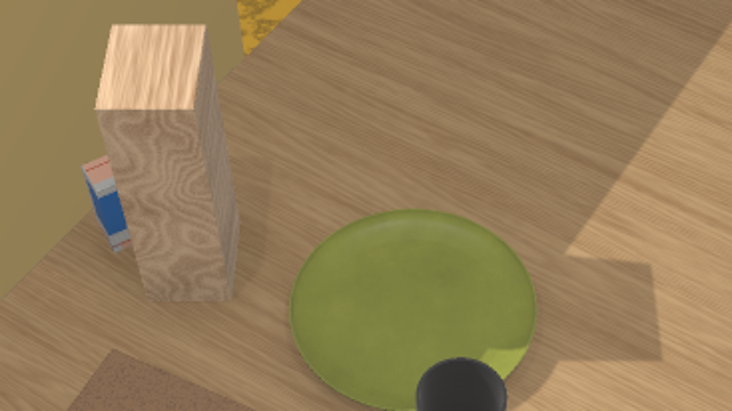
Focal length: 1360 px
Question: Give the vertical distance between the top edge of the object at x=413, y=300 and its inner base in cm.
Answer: 1 cm

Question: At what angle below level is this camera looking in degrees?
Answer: 50°

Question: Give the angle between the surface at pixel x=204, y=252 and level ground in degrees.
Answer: 90°

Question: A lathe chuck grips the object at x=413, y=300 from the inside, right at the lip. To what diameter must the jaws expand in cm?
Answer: 17 cm

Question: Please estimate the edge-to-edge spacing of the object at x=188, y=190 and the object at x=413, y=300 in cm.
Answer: 4 cm

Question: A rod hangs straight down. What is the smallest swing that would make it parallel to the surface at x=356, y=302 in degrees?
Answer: 90°

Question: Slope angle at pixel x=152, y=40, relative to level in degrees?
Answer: 0°

